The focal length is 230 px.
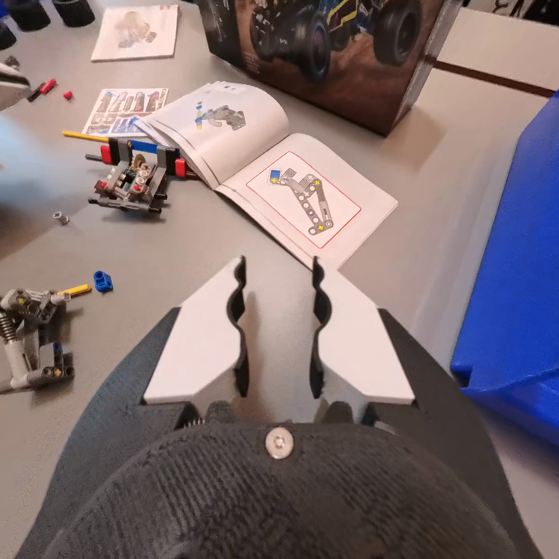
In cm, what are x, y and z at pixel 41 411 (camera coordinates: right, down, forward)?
(-14.8, 8.2, 14.6)

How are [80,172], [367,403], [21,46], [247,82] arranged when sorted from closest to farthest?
[367,403] < [80,172] < [247,82] < [21,46]

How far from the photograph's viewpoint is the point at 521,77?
0.280m

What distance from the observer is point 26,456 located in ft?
0.449

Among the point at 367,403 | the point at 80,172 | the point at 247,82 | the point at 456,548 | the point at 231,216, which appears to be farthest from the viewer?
the point at 247,82

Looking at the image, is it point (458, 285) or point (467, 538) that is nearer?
point (467, 538)

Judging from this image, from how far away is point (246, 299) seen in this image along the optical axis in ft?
0.576

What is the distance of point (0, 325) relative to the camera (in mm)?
132

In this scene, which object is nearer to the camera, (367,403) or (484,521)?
(484,521)

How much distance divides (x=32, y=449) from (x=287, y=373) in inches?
6.16

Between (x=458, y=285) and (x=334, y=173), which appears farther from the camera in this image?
(x=334, y=173)

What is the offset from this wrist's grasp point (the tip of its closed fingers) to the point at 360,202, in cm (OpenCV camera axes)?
(7.1, -5.3, 5.4)

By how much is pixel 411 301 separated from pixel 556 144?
0.465 feet

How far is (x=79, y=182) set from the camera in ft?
0.727

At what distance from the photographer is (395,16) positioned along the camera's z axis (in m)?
0.171

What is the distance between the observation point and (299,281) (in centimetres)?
18.1

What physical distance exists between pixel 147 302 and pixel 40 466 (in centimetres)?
10.6

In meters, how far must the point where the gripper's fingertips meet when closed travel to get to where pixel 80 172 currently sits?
0.224

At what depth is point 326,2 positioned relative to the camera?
0.618 feet

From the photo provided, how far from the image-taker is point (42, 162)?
0.763 ft

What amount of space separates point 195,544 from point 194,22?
52.6 cm

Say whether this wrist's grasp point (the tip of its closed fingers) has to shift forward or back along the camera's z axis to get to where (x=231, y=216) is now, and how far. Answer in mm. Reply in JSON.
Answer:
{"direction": "forward", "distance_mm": 53}

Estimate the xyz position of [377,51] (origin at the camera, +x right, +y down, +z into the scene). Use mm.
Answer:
(80, -186, 192)

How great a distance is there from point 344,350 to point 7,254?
0.272 m

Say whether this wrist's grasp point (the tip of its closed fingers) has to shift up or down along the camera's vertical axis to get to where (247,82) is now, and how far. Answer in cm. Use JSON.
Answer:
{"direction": "up", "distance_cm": 22.4}

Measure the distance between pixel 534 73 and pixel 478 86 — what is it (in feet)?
0.259

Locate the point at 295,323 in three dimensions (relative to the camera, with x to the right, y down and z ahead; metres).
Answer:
(0.012, 0.031, 0.168)
